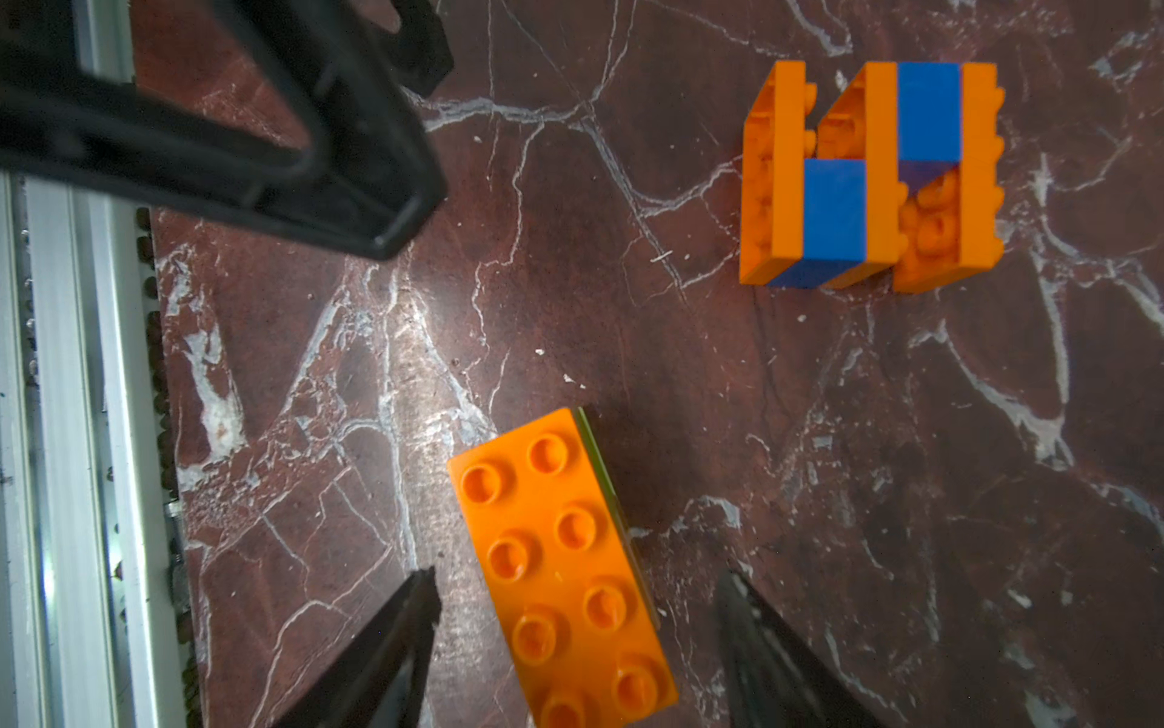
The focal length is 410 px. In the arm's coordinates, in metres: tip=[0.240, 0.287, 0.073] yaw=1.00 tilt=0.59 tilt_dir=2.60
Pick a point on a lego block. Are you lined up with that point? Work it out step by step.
Lego block: pixel (535, 494)
Spot straight below the gripper: (574, 590)
Offset right in the picture ≈ -0.009 m
Offset up in the picture ≈ 0.021 m
Picture right, in the arm's axes = (cos(yaw), sin(yaw)) = (cos(1.00), sin(1.00)) = (0.540, 0.841)
Picture up, in the arm's axes = (-sin(yaw), cos(yaw)) = (-0.841, 0.540)
Move = offset right * picture right + offset up * picture up = -0.009 * (0.540, 0.841) + 0.021 * (-0.841, 0.540) = (-0.023, 0.004) m
Target = tip + move = (0.240, 0.287) + (-0.023, 0.004) = (0.217, 0.291) m
Length of the move = sqrt((-0.023)^2 + 0.004^2) = 0.023 m
Lined up (within 0.02 m)? 0.023 >= 0.02, so no
